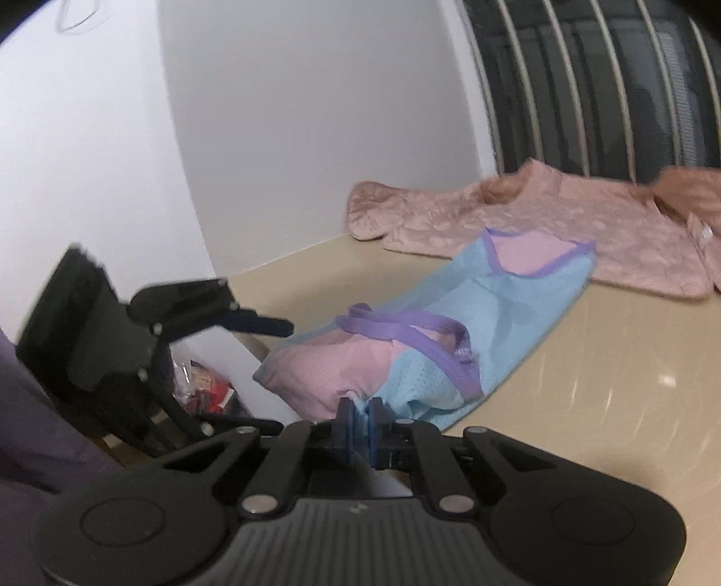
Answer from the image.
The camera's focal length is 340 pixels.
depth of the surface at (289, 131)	59.8 cm
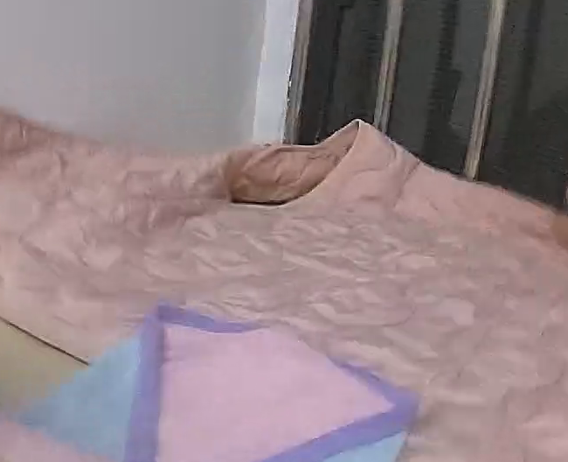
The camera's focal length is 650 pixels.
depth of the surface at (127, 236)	53.8 cm
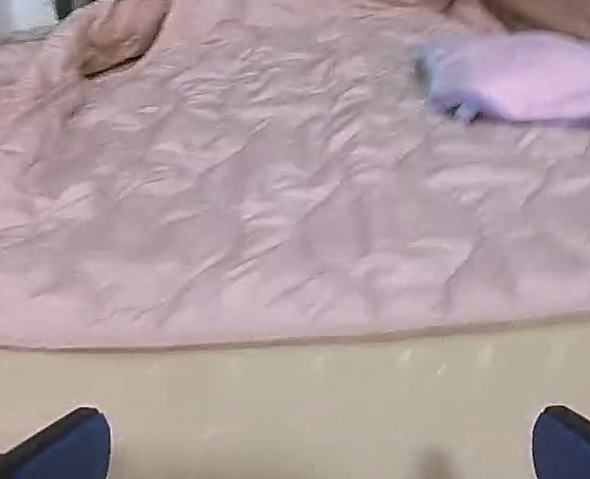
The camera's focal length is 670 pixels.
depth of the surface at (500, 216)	33.6 cm
